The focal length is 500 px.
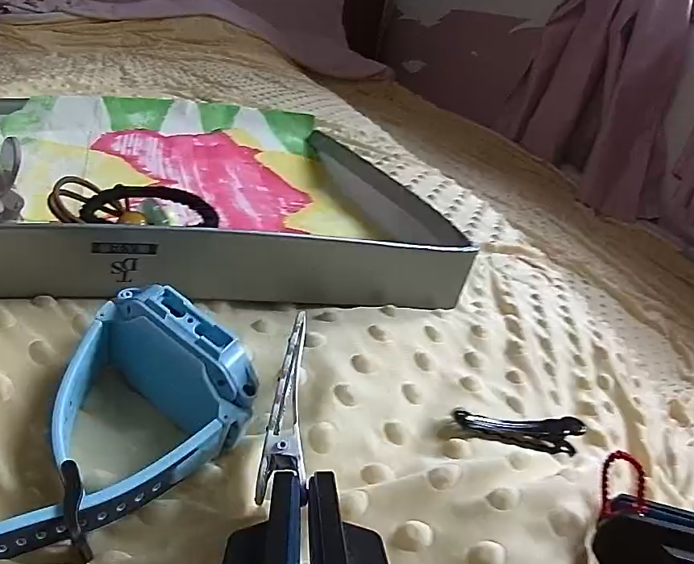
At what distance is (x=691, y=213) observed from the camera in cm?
79.0

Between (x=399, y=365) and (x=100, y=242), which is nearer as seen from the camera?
(x=100, y=242)

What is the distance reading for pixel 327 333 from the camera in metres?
0.194

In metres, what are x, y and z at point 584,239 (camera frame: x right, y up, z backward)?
(0.397, 0.082, -0.765)

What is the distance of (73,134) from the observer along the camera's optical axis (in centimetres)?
32.7

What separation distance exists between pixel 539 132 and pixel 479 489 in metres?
1.127

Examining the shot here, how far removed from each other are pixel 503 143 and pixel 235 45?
703 mm

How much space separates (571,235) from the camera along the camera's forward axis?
0.745m

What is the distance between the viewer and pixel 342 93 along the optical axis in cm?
129.0

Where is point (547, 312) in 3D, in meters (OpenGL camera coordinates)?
(0.125, -0.015, -0.293)

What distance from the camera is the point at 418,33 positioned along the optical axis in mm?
1663

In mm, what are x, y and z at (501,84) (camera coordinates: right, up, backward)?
(451, 583, -1316)

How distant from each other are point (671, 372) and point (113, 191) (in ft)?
1.744

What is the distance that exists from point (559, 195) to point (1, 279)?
0.993 metres

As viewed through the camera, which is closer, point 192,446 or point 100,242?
point 192,446

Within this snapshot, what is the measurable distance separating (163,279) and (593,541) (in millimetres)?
172

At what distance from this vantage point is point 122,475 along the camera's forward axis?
118mm

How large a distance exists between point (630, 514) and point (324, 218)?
0.241 metres

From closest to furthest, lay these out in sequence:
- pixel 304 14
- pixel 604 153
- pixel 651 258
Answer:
1. pixel 651 258
2. pixel 604 153
3. pixel 304 14

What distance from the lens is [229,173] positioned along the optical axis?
0.349m

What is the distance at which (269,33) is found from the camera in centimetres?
127.2

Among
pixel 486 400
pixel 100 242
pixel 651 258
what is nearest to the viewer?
pixel 100 242
